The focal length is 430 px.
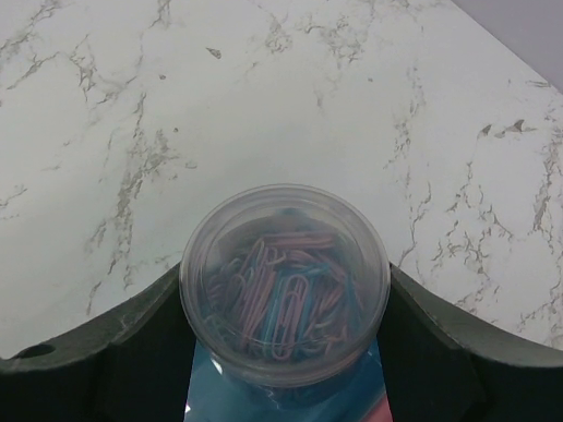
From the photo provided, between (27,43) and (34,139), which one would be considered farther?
(27,43)

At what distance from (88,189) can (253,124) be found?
0.101 meters

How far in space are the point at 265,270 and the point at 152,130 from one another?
158 millimetres

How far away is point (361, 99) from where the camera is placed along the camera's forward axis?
275 mm

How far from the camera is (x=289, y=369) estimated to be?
0.391 feet

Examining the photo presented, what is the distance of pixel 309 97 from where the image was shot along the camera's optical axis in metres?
0.272

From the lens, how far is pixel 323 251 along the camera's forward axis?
0.133 meters

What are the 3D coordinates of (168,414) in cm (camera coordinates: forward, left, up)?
(10.8, 2.8, -5.2)

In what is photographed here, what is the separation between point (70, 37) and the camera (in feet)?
0.898

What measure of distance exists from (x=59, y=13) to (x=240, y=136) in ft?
0.487

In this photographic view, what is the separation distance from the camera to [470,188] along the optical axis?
0.849ft

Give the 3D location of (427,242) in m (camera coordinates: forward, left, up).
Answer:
(0.243, -0.084, -0.018)

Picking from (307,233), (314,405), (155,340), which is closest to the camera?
(155,340)

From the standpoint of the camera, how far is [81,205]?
0.234 m

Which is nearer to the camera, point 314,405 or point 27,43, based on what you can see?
point 314,405

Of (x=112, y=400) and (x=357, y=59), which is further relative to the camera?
(x=357, y=59)

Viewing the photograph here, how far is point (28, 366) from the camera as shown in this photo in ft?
0.202

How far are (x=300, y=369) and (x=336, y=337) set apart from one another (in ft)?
0.044

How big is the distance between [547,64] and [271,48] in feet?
0.628

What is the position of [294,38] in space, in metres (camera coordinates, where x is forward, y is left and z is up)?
(0.289, -0.009, 0.117)

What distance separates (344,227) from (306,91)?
0.160 m

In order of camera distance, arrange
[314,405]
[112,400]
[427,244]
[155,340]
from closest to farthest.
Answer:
[112,400] < [155,340] < [314,405] < [427,244]

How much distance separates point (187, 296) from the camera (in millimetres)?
124
